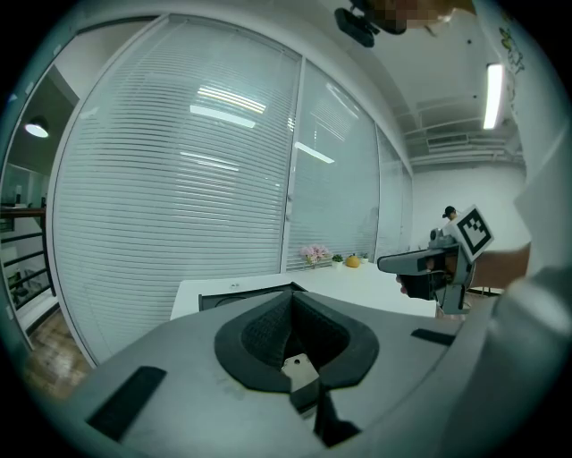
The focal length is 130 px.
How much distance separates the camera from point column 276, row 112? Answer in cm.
It's roughly 59.1 cm from the lens.
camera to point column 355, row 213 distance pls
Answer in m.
Roughly 1.015 m.
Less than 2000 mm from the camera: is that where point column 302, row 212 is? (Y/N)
Y
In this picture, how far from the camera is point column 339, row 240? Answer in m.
Roughly 0.908 m.
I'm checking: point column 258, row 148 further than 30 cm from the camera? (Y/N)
Y
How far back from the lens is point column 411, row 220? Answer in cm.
264.6 cm.
